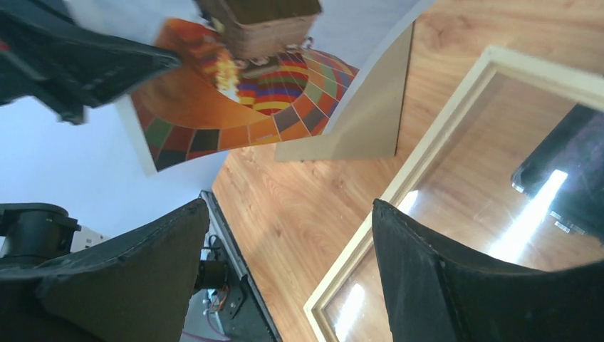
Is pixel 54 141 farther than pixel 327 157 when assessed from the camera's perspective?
Yes

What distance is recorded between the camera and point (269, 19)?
0.883ft

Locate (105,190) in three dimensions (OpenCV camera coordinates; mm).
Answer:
(-509, 56, 796)

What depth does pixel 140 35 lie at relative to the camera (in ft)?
0.82

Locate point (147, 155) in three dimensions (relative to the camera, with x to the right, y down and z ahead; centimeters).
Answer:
(-18.6, -1.7, 37.5)

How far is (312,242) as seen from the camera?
53.2 cm

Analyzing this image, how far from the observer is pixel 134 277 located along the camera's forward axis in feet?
0.28

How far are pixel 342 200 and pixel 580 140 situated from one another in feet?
1.01

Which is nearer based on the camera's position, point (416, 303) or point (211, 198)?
point (416, 303)

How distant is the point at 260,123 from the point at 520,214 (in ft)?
1.03

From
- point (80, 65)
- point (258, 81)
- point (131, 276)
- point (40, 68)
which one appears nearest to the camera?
point (131, 276)

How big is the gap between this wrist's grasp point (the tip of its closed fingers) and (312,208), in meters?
0.41

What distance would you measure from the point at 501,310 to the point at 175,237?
0.10m

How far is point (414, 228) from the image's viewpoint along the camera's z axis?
10.3 centimetres

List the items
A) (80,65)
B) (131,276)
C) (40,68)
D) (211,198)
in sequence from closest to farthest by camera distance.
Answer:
(131,276) → (40,68) → (80,65) → (211,198)

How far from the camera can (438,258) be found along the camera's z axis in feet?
0.25

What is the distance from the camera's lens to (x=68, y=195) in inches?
29.83

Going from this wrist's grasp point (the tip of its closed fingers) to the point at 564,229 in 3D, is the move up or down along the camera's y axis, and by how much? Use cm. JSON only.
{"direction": "down", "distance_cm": 3.4}

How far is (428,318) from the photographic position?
81mm

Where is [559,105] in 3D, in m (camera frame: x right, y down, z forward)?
(0.272, -0.066, 0.315)

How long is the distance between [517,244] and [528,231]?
0.02 meters

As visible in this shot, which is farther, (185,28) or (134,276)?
(185,28)

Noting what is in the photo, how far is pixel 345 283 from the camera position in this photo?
0.46m

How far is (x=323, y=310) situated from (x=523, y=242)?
289 millimetres

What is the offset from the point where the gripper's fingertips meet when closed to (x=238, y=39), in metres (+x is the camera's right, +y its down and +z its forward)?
(-0.049, -0.137, 0.130)

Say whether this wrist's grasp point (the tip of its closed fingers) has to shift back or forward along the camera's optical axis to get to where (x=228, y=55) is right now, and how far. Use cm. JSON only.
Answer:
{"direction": "forward", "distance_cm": 14.5}

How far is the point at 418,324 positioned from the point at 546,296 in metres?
0.05
